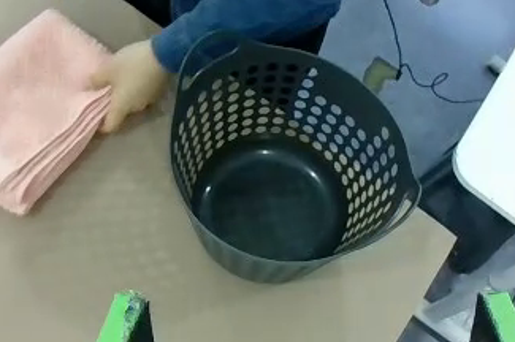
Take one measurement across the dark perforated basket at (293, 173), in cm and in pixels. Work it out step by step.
True size ≈ 31.0 cm
Edge pixels: (229, 36), (333, 257)
Size in pixels = √((333 − 229)² + (257 − 36)²) = 244 px
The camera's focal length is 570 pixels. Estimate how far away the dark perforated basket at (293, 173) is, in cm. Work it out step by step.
Depth = focal length × true size / size in pixels = 570 × 31.0 / 244 = 72.4 cm
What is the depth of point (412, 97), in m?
1.975
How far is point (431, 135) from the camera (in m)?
1.926
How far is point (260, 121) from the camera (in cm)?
74.5
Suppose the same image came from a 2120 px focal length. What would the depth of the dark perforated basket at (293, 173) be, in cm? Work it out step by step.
Depth = focal length × true size / size in pixels = 2120 × 31.0 / 244 = 269.3 cm
